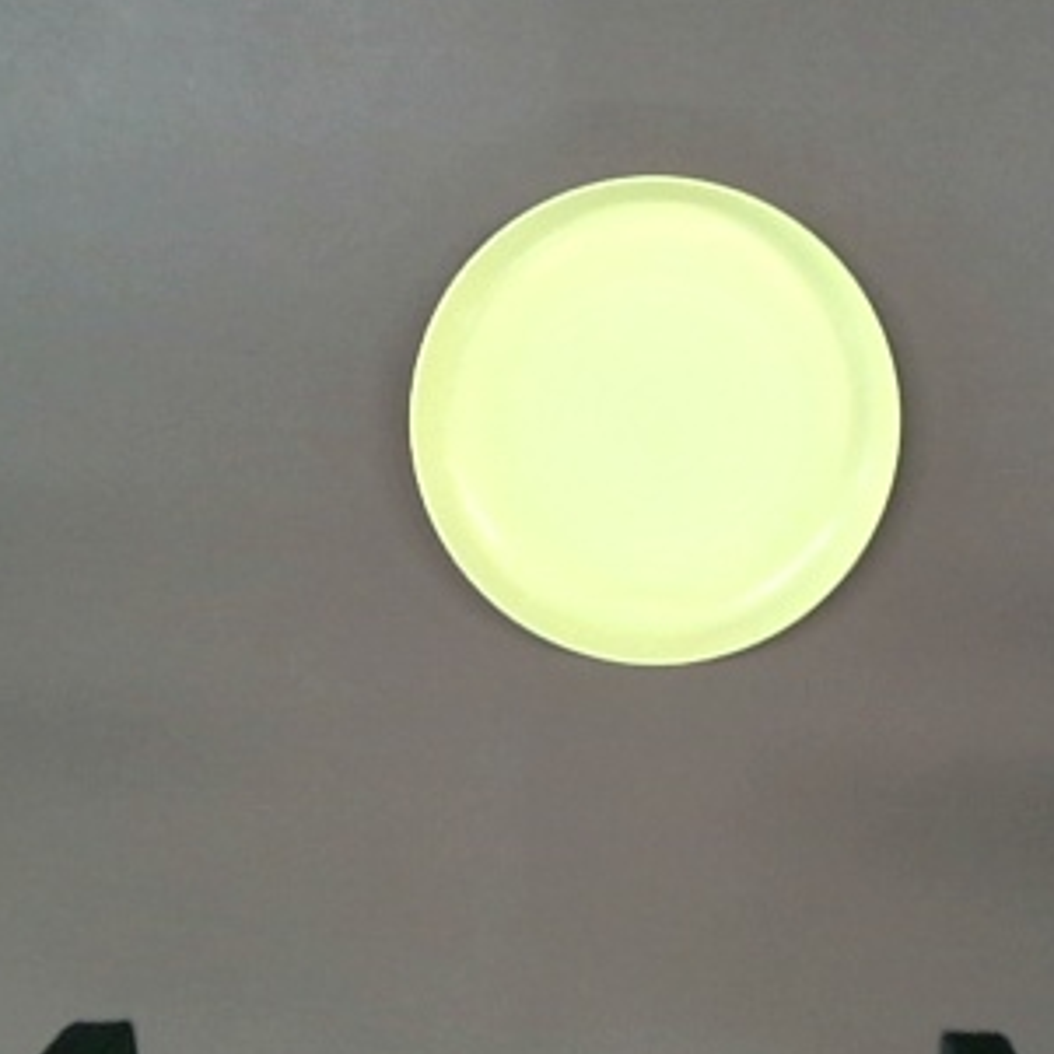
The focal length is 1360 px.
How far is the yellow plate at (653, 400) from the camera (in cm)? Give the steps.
True size ≈ 18.7 cm
Opposite edges: (483, 248), (829, 595)
Apparent size = √((829 − 483)² + (595 − 248)²) = 490 px
Depth = focal length × true size ÷ apparent size = 1360 × 18.7 ÷ 490 = 51.9 cm
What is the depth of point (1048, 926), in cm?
56.5
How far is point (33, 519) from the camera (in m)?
0.549
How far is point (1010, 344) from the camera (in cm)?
51.7
